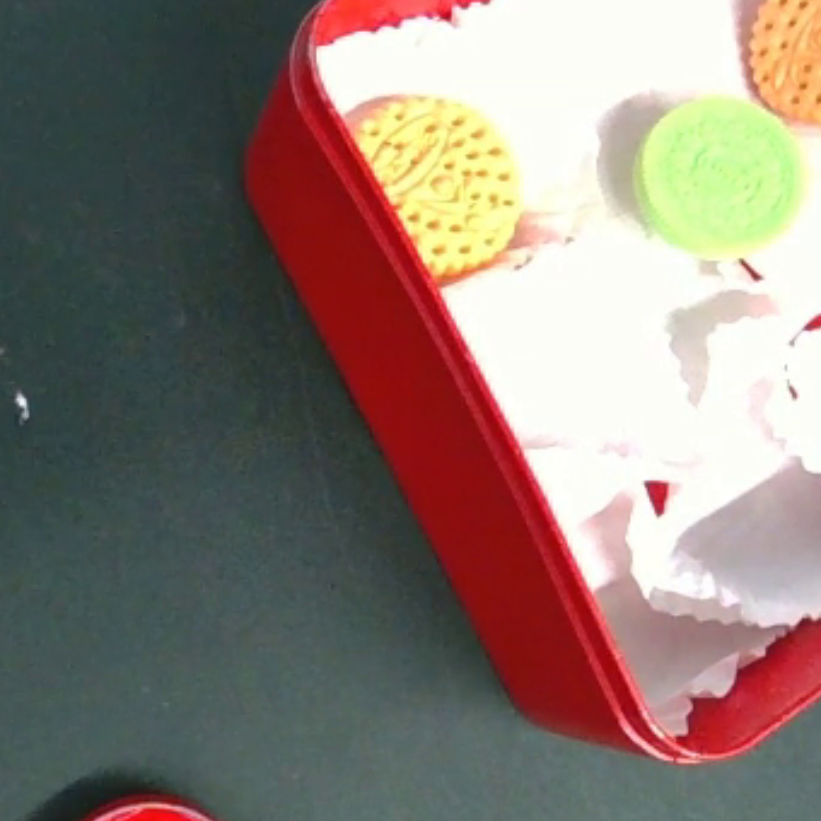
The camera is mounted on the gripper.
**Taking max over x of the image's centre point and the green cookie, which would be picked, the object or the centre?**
The object

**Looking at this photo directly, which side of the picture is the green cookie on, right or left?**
Right

